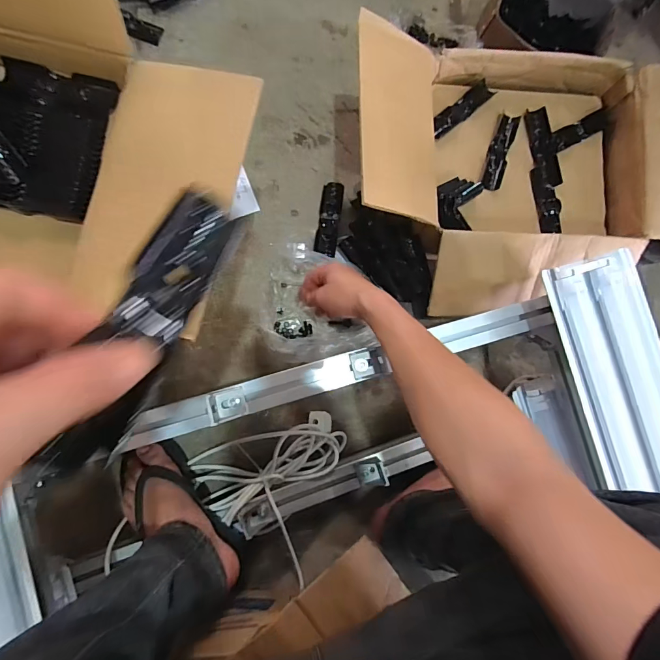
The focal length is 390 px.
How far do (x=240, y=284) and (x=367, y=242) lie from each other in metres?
0.22

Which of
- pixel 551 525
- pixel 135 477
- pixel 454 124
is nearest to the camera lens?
pixel 551 525

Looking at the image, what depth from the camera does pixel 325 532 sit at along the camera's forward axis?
0.62 m

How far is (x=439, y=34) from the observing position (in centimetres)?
72.6

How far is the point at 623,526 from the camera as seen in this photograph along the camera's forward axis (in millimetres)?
246

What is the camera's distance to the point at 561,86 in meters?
0.65

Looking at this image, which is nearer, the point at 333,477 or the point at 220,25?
the point at 333,477

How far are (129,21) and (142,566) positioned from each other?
2.689 feet

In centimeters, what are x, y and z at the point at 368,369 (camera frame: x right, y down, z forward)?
(5.0, 5.1, 50.9)

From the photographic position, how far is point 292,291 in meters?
0.66

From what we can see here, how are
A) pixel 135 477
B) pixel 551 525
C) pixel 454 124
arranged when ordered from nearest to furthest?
pixel 551 525 < pixel 135 477 < pixel 454 124

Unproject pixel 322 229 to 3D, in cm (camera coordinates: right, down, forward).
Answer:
(-1.3, -16.7, 65.7)

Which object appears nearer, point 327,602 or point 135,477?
point 327,602

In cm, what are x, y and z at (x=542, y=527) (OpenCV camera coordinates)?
(13.6, 12.7, 25.3)

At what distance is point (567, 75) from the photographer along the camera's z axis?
636 mm

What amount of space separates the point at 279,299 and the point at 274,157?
9.73 inches

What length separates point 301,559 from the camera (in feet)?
2.03

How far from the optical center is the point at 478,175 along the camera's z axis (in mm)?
618

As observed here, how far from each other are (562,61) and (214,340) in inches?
27.86

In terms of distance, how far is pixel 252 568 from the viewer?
0.63m

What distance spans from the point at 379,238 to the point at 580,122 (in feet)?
1.27

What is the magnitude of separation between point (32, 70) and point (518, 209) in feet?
2.19

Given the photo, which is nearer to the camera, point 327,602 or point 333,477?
point 327,602
